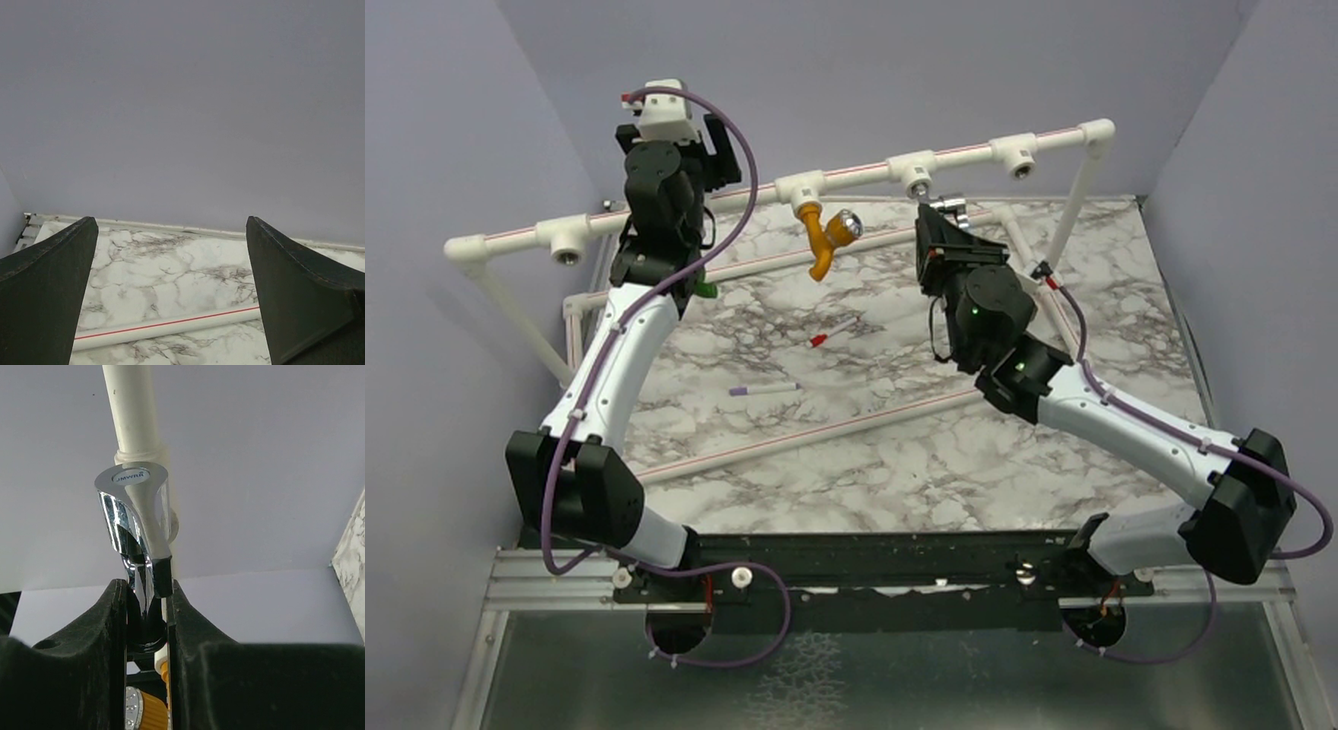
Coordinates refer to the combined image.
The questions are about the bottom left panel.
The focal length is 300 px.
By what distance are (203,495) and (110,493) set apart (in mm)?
545

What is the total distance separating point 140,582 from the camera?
0.117m

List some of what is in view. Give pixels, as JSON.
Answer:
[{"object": "mustard faucet", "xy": [142, 712]}]

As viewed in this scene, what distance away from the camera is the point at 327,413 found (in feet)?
1.670

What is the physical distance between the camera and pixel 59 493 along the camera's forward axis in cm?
60.3

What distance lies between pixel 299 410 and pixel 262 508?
0.742ft

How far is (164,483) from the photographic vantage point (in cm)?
10.9

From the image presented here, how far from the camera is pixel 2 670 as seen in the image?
0.031 m

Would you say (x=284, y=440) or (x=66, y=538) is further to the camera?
(x=66, y=538)

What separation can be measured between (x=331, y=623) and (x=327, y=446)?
1.465ft

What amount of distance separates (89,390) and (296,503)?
47.4 centimetres

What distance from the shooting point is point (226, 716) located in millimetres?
29

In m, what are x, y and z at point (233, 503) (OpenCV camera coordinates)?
(0.109, -0.097, 0.662)

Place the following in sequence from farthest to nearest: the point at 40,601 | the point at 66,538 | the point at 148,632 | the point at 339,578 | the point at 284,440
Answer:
the point at 40,601 > the point at 339,578 > the point at 66,538 > the point at 284,440 > the point at 148,632

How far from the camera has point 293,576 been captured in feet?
2.850

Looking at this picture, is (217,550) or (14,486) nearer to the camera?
(14,486)

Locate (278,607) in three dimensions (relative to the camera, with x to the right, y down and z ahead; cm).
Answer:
(25.5, 16.1, 81.2)

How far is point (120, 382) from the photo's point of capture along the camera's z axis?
0.485 feet
